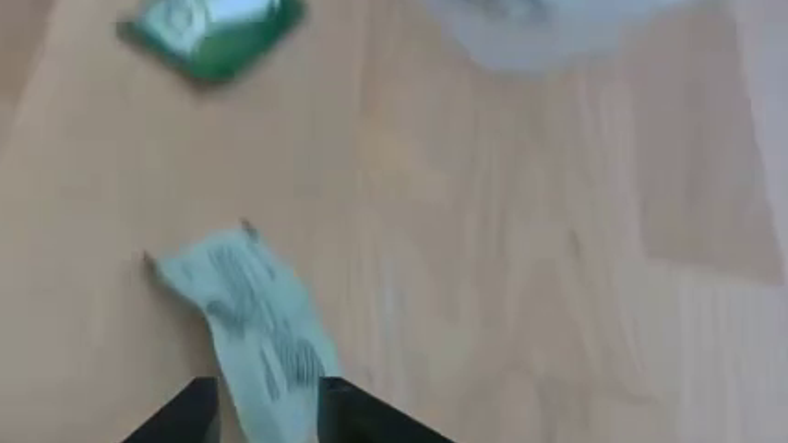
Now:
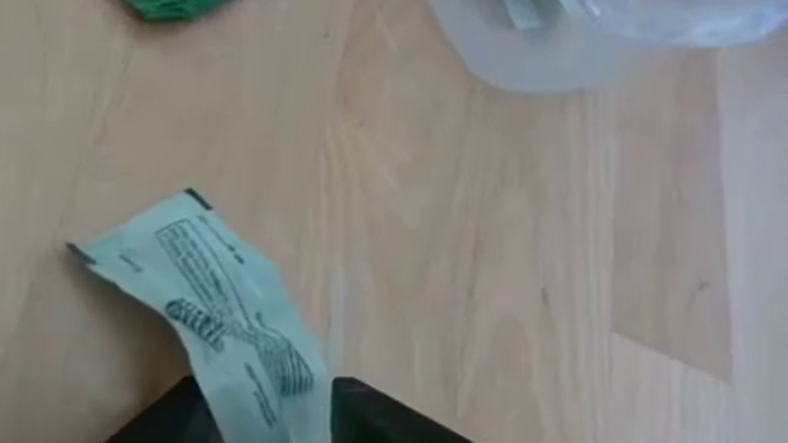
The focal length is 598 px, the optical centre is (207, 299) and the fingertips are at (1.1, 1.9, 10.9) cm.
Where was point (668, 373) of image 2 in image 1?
[711, 287]
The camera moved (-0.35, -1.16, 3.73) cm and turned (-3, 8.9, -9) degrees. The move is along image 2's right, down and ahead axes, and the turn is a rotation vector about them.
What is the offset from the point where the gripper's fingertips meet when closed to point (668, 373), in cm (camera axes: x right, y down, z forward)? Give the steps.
In image 1: (711, 287)
Lens distortion: small
Corrected for the turn = (711, 287) rotated by (3, -8.9, 9) degrees = (568, 323)
Shift in x = 568 - 668 = -100 px
Pixels from centre = 568 - 207 = 361 px
Depth = (focal length * move right - pixels from centre * move ahead) / shift = (598 * (-0.35) - 361 * 3.73) / (-100) = (-209.3 - 1346.53) / (-100) = -1555.83 / (-100) = 15.6 cm
Right of the camera: about 12.2 cm
Down from the camera: about 2.0 cm
Offset = (right, down, depth) - fingertips = (12.2, 2.0, 15.6) - (1.1, 1.9, 10.9) = (11.1, 0.1, 4.7) cm
Between the fingers? no
